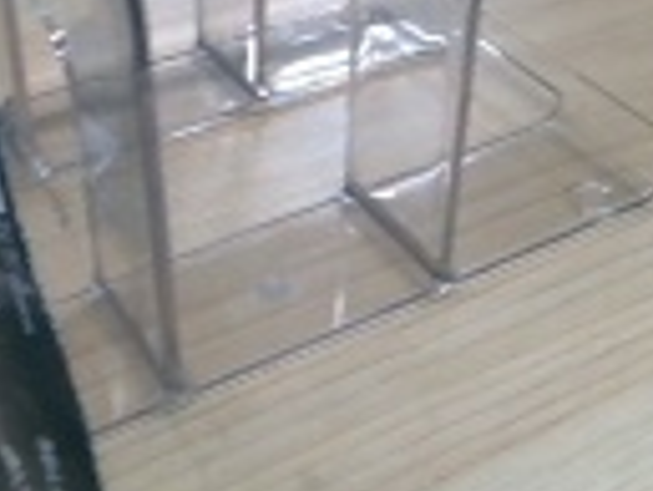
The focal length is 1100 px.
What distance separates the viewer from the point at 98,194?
0.253 m

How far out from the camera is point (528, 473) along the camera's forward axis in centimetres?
25.6

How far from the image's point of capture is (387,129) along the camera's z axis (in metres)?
0.293

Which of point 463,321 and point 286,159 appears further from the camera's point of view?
point 286,159

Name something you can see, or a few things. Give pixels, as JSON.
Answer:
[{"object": "organizer", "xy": [356, 63]}]

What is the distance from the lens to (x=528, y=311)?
294 mm

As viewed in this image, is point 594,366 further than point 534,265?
No

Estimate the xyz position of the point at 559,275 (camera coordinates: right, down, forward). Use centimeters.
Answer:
(6.2, 0.8, 30.5)

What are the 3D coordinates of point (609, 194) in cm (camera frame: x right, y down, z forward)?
(8.2, -1.5, 33.0)

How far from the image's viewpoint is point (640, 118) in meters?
0.326

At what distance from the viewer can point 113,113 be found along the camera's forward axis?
219 mm

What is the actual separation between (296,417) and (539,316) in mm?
72

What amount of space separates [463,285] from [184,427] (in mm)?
87

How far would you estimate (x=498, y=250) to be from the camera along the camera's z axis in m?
0.310

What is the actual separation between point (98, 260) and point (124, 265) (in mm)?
25

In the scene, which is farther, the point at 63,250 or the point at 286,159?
the point at 286,159

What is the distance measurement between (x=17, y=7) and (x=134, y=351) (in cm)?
9.6

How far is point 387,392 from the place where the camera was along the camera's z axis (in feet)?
0.889
